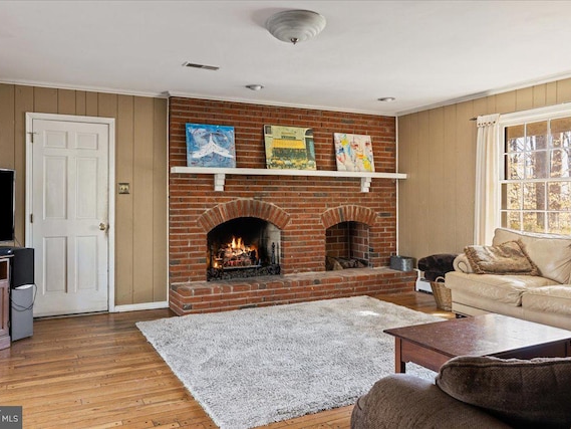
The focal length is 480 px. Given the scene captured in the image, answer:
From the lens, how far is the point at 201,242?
214 inches

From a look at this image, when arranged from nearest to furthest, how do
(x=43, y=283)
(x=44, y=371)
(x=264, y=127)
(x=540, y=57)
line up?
(x=44, y=371) → (x=540, y=57) → (x=43, y=283) → (x=264, y=127)

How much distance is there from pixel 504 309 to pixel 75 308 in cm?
412

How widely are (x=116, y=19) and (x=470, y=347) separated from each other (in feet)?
9.36

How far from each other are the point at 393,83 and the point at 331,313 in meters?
2.42

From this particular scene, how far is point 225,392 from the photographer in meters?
2.88

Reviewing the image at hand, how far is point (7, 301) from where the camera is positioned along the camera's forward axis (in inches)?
154

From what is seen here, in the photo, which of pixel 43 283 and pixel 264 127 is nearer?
pixel 43 283

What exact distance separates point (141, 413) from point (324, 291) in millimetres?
3285

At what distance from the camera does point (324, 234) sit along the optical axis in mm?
6221

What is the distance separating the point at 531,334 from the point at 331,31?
2.30m

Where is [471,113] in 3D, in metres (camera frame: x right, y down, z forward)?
(2.12, -1.16, 5.55)

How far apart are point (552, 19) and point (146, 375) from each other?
359 cm

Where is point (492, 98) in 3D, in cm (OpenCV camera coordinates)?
(226, -127, 532)

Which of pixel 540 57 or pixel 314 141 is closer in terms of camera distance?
pixel 540 57

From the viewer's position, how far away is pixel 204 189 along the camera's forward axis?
17.9 feet

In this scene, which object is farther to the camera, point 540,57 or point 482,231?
point 482,231

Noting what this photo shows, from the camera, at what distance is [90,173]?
16.4 ft

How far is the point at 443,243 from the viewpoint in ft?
19.5

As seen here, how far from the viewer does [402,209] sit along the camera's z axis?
6.63 metres

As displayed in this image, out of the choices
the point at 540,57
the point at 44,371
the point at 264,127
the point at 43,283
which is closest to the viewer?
the point at 44,371

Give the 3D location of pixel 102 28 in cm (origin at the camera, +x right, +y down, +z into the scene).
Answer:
(-124, -126, 324)

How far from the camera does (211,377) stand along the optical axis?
3.13 meters
